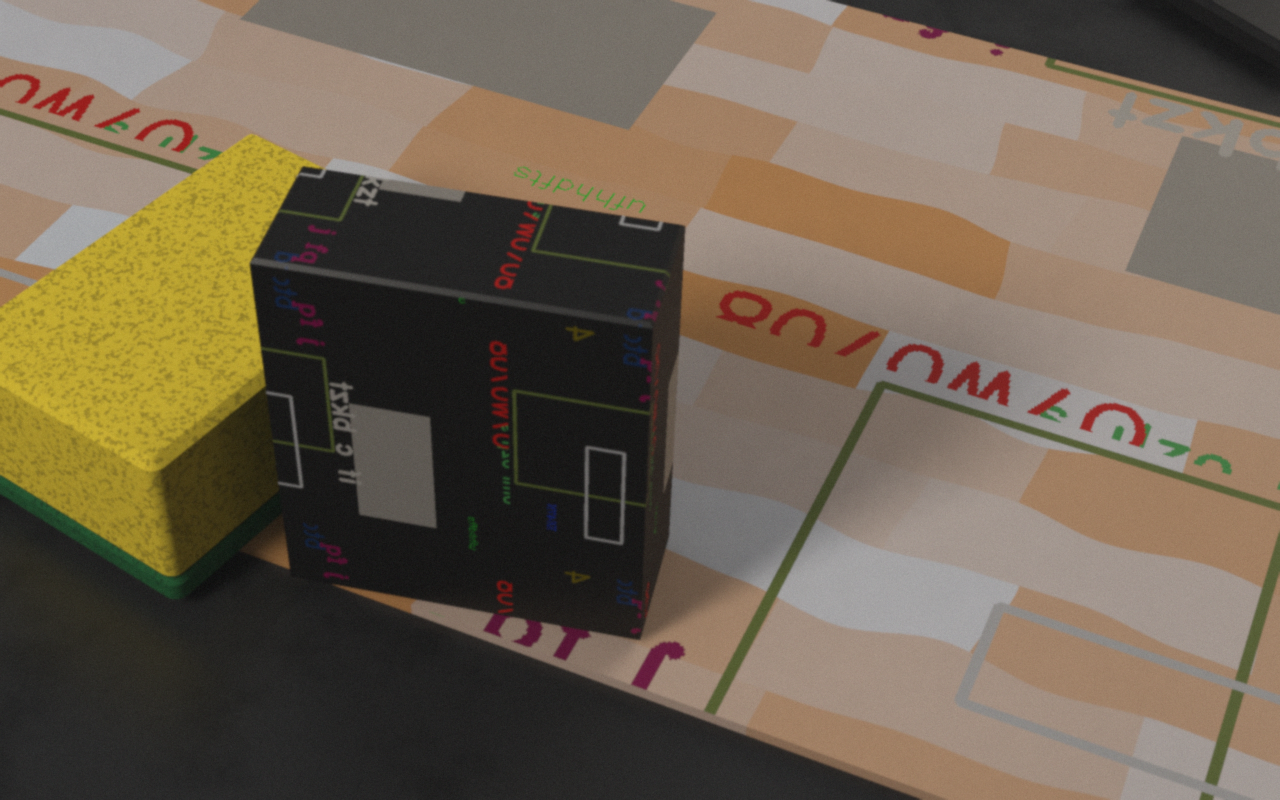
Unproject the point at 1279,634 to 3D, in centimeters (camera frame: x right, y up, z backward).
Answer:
(13.0, -4.8, -43.0)

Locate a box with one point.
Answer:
(472,396)

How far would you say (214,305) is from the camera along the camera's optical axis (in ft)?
1.424

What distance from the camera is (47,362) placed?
42.0cm

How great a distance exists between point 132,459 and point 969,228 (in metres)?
0.222

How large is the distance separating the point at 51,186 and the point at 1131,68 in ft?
0.950

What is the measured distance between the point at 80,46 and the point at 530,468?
0.796ft

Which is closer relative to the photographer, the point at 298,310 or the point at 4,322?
the point at 298,310

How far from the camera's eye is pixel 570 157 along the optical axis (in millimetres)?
539

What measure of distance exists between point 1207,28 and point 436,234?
300 mm

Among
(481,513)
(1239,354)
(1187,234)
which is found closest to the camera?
(481,513)

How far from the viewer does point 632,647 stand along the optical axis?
1.388 feet

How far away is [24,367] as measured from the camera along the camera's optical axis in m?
0.419

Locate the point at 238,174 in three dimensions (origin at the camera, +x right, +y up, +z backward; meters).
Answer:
(-0.089, 0.050, -0.466)

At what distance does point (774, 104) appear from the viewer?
55.8 centimetres

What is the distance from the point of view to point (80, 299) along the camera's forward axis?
1.425 ft

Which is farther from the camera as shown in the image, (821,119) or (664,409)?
(821,119)

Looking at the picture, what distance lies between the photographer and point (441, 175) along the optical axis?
53.2 centimetres
